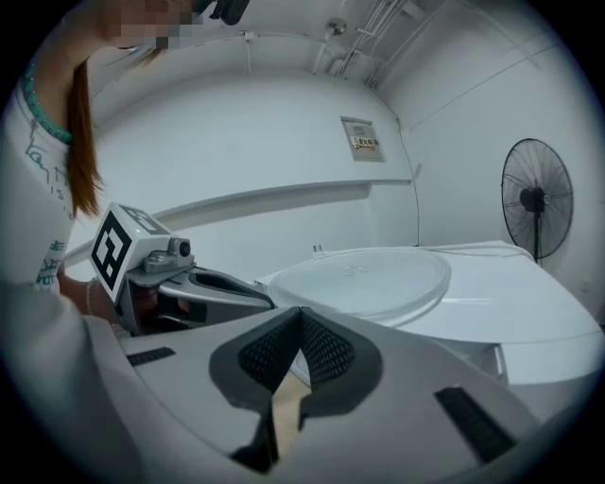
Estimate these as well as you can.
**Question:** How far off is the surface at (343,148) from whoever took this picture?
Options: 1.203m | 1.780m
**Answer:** 1.203m

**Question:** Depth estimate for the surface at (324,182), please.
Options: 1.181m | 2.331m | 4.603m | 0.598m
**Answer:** 1.181m

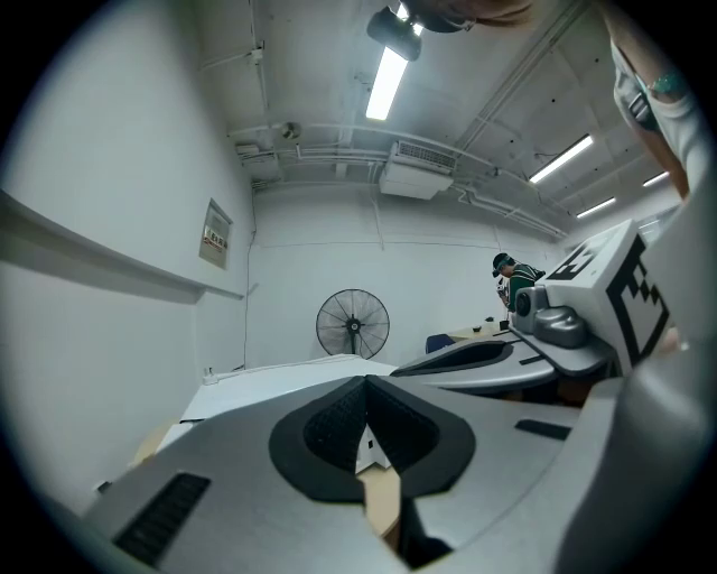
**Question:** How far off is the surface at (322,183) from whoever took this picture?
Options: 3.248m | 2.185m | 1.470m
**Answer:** 2.185m

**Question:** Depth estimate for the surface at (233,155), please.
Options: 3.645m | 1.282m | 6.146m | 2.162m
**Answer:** 1.282m

